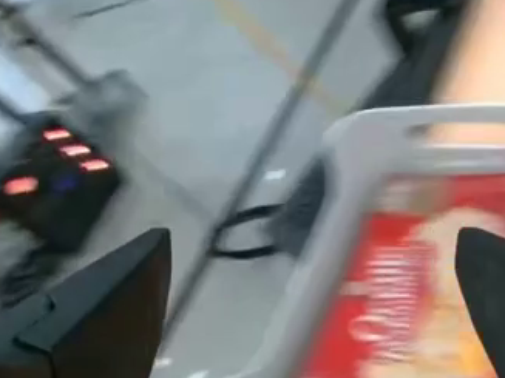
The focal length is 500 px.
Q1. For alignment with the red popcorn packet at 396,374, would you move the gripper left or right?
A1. Right.

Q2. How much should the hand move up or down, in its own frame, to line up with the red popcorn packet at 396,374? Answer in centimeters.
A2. Down: 11.5 centimeters.

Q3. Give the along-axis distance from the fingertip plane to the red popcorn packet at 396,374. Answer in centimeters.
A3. 8.3 centimeters.

